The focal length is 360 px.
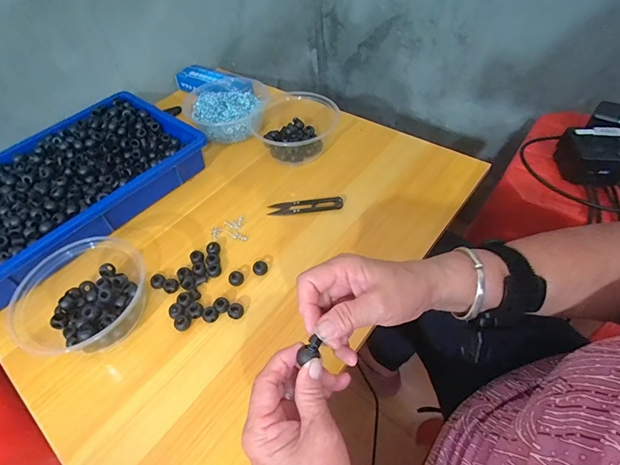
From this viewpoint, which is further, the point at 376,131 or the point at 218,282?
the point at 376,131

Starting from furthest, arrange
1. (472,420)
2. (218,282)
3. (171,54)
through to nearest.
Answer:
(171,54), (218,282), (472,420)

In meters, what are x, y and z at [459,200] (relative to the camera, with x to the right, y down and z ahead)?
(0.201, -0.043, 0.498)

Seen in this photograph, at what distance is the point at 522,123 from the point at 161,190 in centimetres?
79.7

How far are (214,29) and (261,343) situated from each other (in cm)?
67.0

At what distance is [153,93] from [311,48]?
492 mm

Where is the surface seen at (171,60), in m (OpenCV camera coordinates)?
(-0.276, -0.339, 0.691)

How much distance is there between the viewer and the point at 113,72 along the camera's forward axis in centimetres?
61.3

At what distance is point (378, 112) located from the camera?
1056 mm

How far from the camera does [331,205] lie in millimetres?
489

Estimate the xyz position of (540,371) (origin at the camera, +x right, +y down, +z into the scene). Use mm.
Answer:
(212, 129, 346)

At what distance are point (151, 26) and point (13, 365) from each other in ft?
1.923

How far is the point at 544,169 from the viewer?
589mm

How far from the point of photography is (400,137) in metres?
0.585

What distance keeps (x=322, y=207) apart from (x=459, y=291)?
0.786ft

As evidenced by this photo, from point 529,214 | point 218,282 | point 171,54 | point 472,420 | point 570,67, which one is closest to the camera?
point 472,420

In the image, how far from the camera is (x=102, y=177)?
501 millimetres

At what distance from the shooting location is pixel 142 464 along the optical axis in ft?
0.996

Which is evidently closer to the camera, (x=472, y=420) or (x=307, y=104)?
(x=472, y=420)

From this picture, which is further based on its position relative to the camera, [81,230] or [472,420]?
[81,230]

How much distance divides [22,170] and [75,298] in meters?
0.241

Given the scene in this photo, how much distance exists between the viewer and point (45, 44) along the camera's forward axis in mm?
520

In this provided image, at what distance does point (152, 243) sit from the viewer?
464 mm
